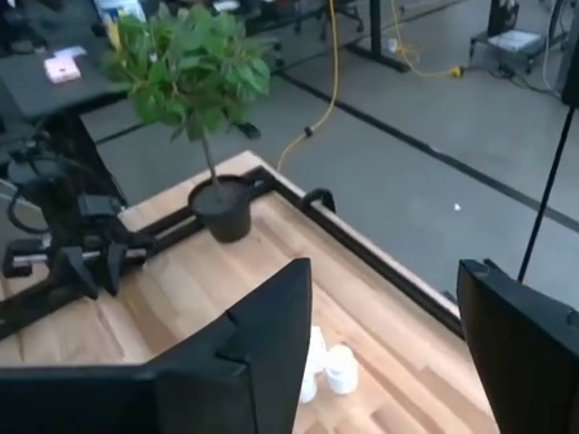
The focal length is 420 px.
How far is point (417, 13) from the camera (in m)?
4.416
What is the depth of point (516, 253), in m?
1.888
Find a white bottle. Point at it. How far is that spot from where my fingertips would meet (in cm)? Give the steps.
Where the fingertips would meet: pixel (390, 272), depth ≈ 10.9 cm
White bottle: pixel (341, 363), depth ≈ 55.9 cm
Ahead = object depth - fingertip depth = 55.9 - 10.9 = 45.0 cm
Right of the fingertips ≈ -2.2 cm
Down from the fingertips ≈ 20.0 cm
Total distance = √(ahead² + right² + down²) = √(45.0² + (-2.2)² + 20.0²) = 49.3 cm
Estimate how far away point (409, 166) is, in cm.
243.8
